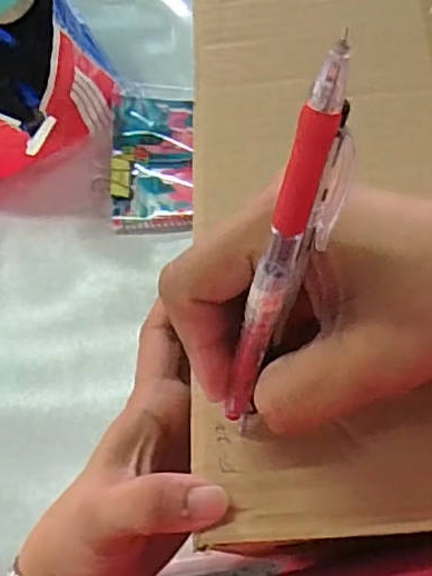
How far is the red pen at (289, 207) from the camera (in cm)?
17.9
